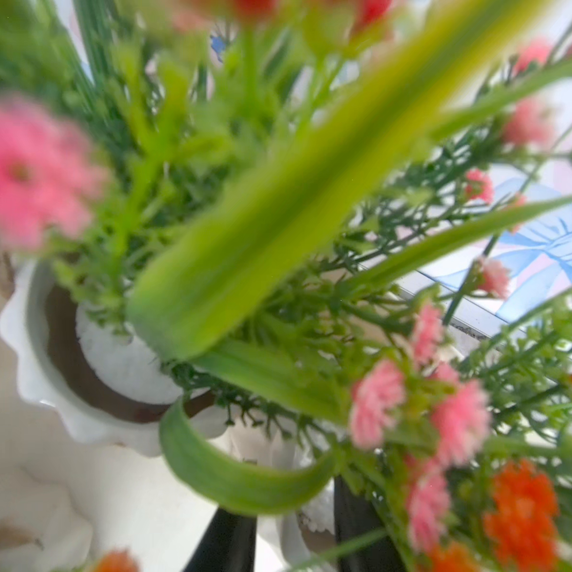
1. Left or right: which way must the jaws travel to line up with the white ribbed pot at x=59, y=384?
Hmm, left.
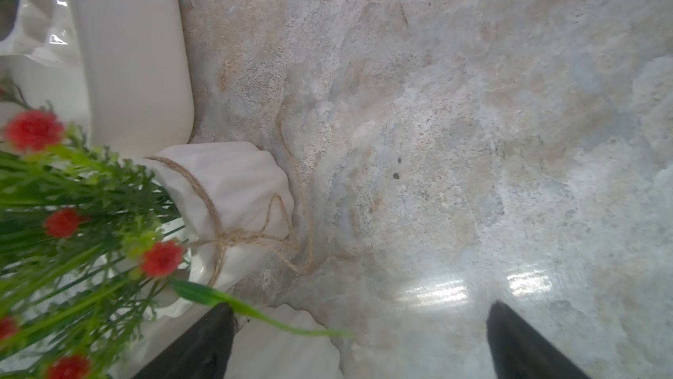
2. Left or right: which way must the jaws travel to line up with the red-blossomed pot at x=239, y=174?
Hmm, left.
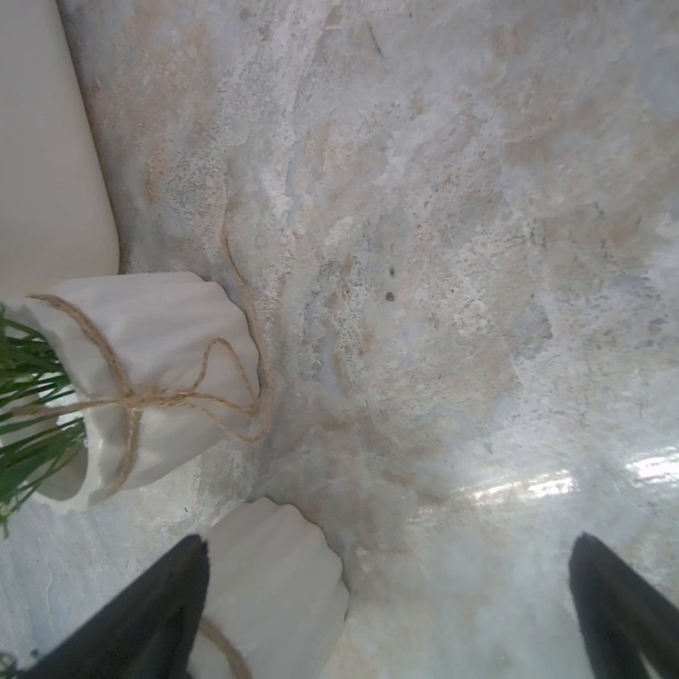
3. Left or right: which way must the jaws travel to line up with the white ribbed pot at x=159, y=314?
Hmm, left.
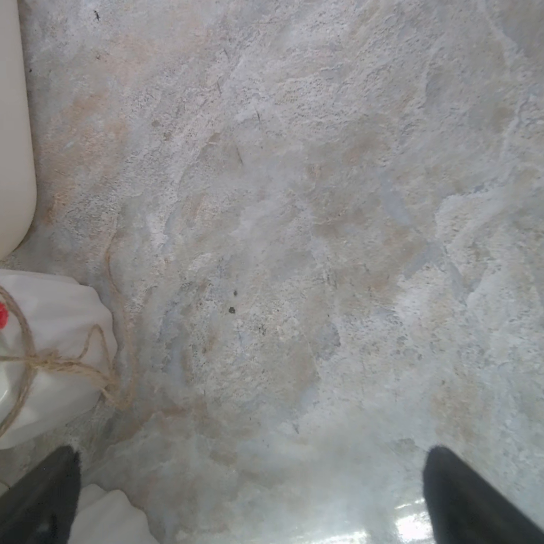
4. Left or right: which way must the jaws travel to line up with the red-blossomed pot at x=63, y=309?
Hmm, left.
